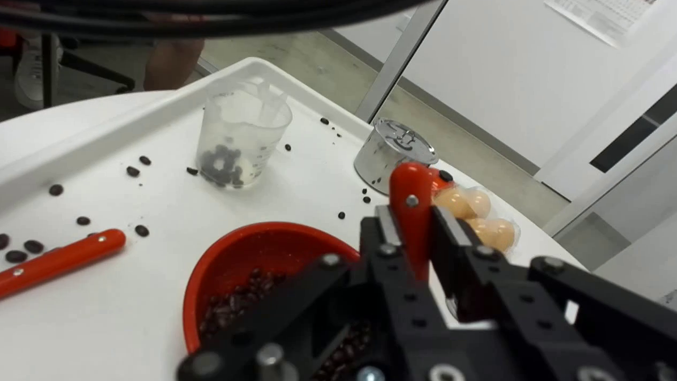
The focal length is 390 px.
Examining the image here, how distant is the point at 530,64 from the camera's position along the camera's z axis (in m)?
2.656

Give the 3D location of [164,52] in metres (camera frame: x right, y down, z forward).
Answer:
(-0.495, -0.392, 1.112)

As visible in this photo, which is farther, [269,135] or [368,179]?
[368,179]

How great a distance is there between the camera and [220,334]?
0.297 feet

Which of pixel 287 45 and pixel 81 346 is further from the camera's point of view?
pixel 287 45

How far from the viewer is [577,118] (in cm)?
268.9

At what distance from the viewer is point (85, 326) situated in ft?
0.798

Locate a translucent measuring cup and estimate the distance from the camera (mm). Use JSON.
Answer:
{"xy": [244, 139], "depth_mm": 349}

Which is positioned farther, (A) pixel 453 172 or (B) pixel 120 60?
(B) pixel 120 60

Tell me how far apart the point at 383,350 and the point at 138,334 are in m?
0.221

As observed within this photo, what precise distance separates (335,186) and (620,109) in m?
2.846

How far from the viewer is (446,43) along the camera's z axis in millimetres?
2789

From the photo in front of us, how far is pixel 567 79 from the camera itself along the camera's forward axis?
261.4 cm

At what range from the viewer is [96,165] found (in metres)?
0.334

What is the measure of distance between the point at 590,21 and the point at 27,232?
300.3cm

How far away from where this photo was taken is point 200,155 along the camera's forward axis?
14.95 inches

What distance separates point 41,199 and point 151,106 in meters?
0.137

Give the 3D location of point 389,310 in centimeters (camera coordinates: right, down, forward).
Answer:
(1.2, 2.9, 9.5)
